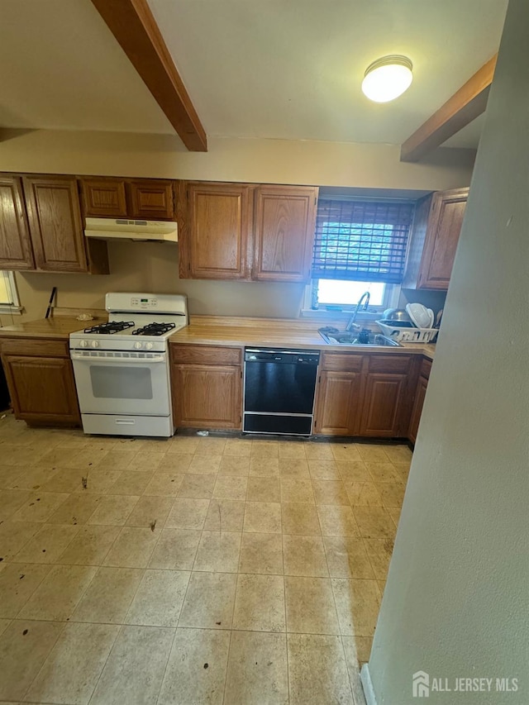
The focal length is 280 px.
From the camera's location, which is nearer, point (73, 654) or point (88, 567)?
point (73, 654)

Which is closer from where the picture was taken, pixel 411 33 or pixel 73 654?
pixel 73 654

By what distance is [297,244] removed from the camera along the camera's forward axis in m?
2.45

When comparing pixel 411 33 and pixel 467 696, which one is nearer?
pixel 467 696

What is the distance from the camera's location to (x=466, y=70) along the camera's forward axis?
1.49 meters

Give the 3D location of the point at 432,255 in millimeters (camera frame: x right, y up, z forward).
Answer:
(1436, 826, 2391)

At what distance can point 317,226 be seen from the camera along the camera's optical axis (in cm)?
277

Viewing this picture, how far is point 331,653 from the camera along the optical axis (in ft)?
3.67

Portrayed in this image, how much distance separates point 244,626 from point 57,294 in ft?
10.3

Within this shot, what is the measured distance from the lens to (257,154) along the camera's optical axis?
2.33 m

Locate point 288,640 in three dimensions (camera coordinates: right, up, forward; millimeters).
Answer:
(100, -1181, 1146)

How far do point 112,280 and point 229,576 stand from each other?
8.85ft

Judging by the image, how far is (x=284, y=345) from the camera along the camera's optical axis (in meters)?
2.28

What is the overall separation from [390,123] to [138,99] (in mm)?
1772

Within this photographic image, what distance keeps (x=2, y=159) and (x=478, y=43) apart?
3333 mm

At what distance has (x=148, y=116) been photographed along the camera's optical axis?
208cm

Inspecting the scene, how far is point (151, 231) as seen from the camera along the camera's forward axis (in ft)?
7.60

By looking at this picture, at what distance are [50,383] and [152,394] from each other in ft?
3.00

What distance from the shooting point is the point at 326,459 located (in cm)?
232

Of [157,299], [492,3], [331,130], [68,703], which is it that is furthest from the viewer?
[157,299]

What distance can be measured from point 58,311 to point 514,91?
3.49m

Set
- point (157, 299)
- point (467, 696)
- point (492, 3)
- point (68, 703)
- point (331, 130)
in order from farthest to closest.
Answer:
point (157, 299) > point (331, 130) > point (492, 3) > point (68, 703) > point (467, 696)

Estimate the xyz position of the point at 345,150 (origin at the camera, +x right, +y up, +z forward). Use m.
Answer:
(0.68, 1.69, 2.33)
